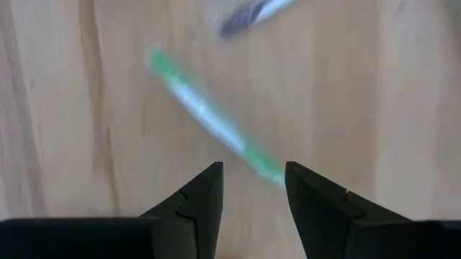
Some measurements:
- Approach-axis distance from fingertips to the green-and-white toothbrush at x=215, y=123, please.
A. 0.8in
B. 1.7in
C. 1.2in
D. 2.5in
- B. 1.7in
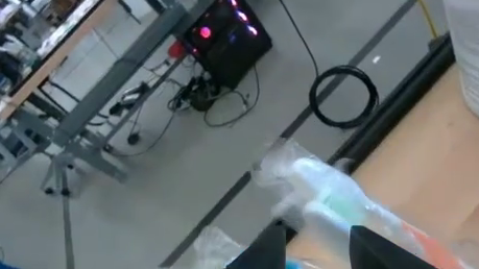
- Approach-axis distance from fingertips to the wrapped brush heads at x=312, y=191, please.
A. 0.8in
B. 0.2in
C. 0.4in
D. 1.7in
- A. 0.8in
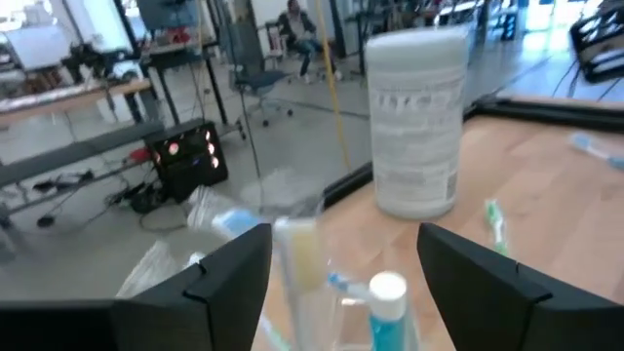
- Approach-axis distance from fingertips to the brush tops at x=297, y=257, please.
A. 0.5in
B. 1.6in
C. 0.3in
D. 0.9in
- B. 1.6in
